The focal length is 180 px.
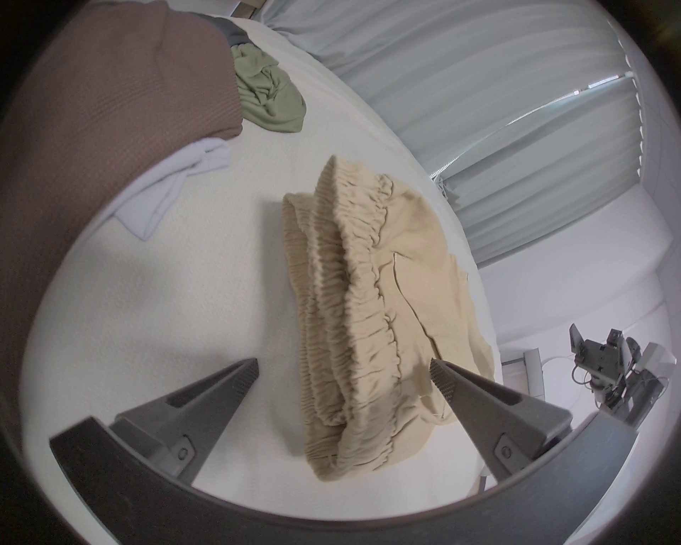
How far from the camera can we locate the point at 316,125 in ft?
0.68

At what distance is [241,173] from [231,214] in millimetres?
37

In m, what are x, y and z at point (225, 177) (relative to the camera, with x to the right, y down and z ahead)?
(-0.074, -0.061, 0.098)

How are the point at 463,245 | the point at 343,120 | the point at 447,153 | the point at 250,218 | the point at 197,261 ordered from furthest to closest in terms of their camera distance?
1. the point at 447,153
2. the point at 463,245
3. the point at 343,120
4. the point at 250,218
5. the point at 197,261

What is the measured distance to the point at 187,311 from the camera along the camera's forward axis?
0.06 m

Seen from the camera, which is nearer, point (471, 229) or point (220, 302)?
point (220, 302)

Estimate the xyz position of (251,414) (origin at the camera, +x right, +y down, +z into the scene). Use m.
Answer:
(-0.040, 0.063, 0.064)

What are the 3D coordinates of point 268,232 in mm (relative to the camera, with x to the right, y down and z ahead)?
(-44, -25, 108)

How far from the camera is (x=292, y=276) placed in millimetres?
103

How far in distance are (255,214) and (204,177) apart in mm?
41

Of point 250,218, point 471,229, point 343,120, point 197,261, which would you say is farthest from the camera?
point 471,229

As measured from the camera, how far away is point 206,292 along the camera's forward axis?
0.07 m

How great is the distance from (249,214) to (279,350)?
0.262ft

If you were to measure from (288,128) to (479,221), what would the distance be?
1.81m

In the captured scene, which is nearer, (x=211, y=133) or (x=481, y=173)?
(x=211, y=133)

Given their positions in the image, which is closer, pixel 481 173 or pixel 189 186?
pixel 189 186

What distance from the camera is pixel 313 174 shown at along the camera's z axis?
0.16m

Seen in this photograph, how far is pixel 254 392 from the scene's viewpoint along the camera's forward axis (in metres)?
0.07

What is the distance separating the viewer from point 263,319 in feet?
0.29

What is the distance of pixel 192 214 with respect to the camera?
7.8 cm

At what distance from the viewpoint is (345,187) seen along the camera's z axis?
0.07 m

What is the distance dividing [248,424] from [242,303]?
2.23 inches

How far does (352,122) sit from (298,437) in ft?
1.57
